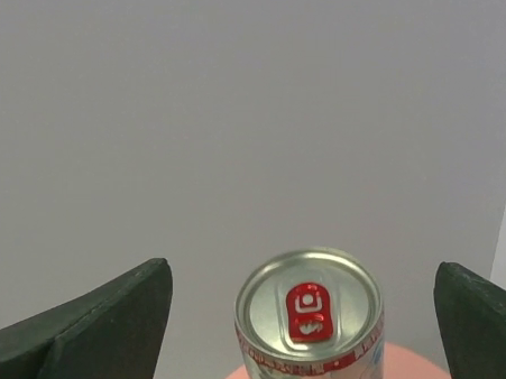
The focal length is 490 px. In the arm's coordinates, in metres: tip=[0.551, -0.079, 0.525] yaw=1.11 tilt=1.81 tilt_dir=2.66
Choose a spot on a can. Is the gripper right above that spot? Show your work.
Can: at (310, 310)
Going straight down, the gripper lands at: (307, 313)
Offset right in the picture: about 0.000 m
Offset up in the picture: about 0.001 m
Picture right, in the arm's axes = (cos(yaw), sin(yaw)) = (cos(1.11), sin(1.11)) = (0.445, 0.896)
Picture up, in the arm's axes = (-sin(yaw), cos(yaw)) = (-0.896, 0.445)
Move = offset right * picture right + offset up * picture up = 0.000 * (0.445, 0.896) + 0.001 * (-0.896, 0.445) = (-0.001, 0.000) m
New position = tip + move = (0.551, -0.079) + (-0.001, 0.000) = (0.550, -0.079) m
Length of the move = sqrt((-0.001)^2 + 0.000^2) = 0.001 m
Lined up (within 0.02 m)? 0.001 < 0.02, so yes
